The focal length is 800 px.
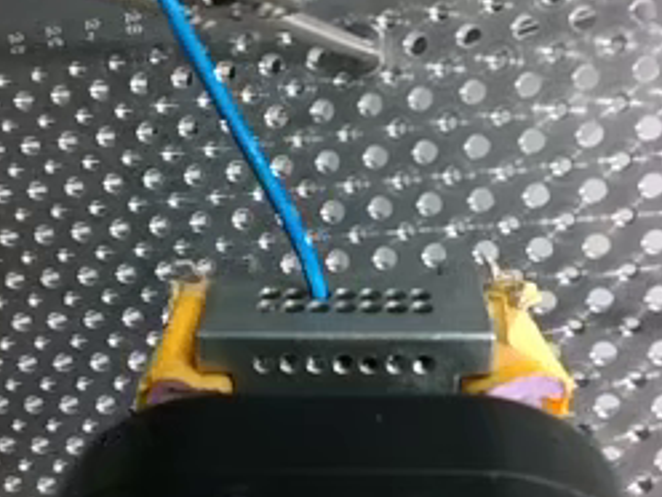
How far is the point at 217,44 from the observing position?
1.096ft

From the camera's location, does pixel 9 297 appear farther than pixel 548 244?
Yes

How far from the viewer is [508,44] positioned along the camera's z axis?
0.964 feet

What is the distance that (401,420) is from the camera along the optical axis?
0.278ft

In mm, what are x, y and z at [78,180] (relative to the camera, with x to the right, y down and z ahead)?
(-113, -30, 365)

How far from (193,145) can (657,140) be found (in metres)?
0.183

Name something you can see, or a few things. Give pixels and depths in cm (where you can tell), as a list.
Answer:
- blue cable (246, 134)
- grey connector (337, 343): 11.1 cm

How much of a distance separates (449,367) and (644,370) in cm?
20.4

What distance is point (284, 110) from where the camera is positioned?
1.081ft

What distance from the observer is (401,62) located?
308 millimetres

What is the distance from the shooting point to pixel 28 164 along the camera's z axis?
0.372m

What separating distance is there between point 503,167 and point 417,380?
20.0cm

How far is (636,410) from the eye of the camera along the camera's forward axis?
291 mm

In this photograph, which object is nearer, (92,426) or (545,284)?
(545,284)

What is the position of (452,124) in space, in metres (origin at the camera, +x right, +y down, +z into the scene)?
(0.046, -0.047, 0.305)

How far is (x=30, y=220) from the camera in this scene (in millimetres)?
375

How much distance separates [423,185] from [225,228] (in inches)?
3.45
